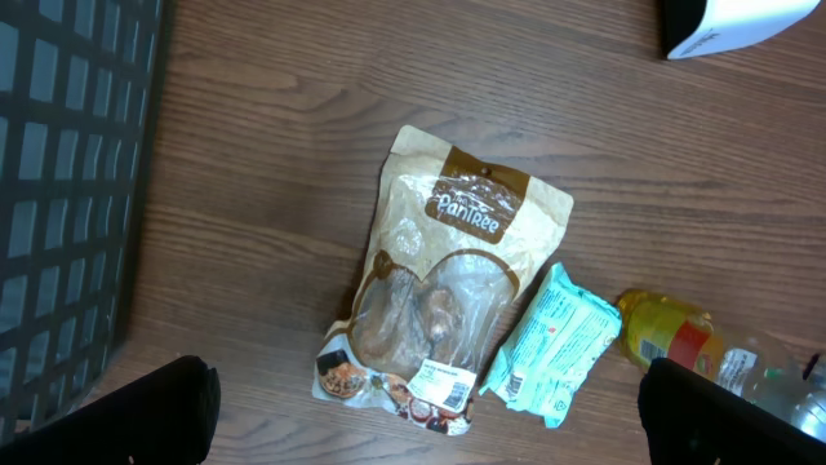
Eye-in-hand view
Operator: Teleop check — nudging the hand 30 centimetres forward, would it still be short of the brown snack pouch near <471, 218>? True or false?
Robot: False.
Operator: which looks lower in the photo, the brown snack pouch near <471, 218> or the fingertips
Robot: The fingertips.
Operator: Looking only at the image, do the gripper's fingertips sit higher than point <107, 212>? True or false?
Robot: False.
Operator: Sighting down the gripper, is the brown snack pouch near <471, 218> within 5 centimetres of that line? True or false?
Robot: False.
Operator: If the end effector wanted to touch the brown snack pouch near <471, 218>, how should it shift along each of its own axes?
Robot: Right 4.6 centimetres, then down 6.5 centimetres, then forward 23.6 centimetres.
